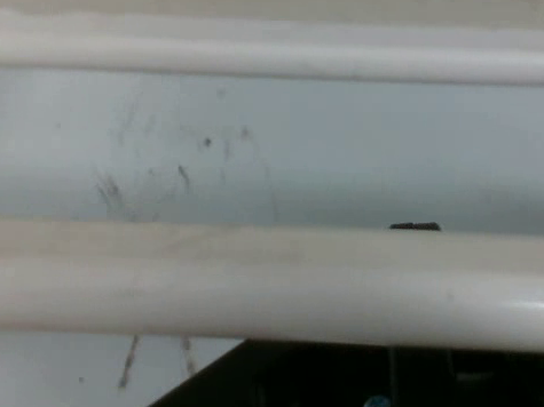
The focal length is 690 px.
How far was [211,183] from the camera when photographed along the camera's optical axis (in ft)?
0.90

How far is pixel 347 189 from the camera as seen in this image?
272 mm

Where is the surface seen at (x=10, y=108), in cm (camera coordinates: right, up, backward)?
(-10.7, 4.0, -29.2)

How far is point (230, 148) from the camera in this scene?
281 mm

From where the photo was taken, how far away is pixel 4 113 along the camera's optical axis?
11.47 inches

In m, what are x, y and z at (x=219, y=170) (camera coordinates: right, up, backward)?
(-0.021, 0.013, -0.277)

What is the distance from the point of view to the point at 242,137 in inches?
11.12

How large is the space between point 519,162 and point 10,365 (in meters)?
0.20

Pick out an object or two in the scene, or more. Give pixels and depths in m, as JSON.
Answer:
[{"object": "scuffed white worktop", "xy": [308, 151], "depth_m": 0.279}]

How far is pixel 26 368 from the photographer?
0.827ft

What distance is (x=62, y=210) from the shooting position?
0.27 metres

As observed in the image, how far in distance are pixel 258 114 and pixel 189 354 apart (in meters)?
0.10

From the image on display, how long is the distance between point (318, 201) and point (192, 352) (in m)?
0.07

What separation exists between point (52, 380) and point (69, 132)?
0.10m

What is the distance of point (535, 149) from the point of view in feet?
0.90
